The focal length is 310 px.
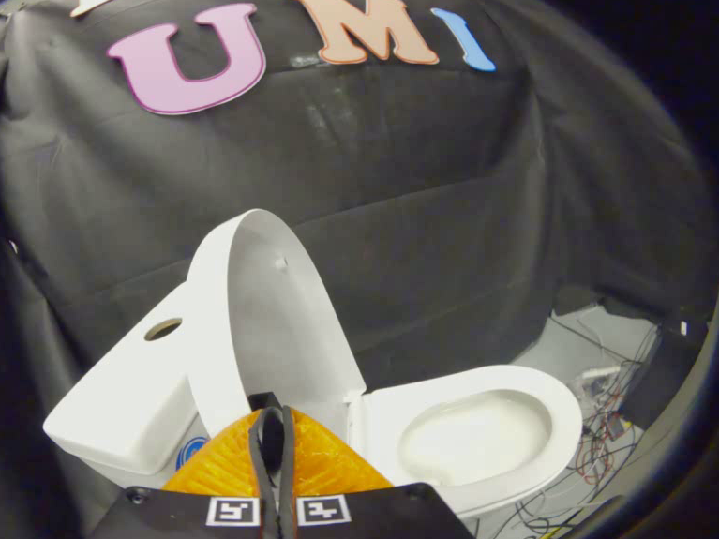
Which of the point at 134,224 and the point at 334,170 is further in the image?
the point at 334,170

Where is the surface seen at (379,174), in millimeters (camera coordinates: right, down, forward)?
(51, -230, 631)

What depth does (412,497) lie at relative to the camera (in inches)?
2.41

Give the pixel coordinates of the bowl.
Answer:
[471, 437]

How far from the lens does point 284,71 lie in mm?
472

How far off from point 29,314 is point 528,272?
1.314m

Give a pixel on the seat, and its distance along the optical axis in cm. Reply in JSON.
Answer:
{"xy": [501, 385], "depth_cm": 45.8}

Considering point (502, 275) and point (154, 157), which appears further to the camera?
point (502, 275)

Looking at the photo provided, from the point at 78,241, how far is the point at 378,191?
621 mm

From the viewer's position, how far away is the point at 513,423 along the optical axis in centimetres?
43.5

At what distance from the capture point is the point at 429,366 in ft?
2.805

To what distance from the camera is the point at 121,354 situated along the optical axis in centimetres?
21.4

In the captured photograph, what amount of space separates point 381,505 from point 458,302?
0.813 metres

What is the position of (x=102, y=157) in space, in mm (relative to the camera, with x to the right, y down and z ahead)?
(-453, -262, 388)

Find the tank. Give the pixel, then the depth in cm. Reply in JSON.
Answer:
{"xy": [125, 404], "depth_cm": 14.4}

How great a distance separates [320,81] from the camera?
509 millimetres

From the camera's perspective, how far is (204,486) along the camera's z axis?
0.061 meters

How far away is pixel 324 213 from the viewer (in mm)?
608

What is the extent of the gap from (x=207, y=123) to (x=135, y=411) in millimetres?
551

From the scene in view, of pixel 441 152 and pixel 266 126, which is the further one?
pixel 441 152

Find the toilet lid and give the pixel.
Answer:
[275,320]
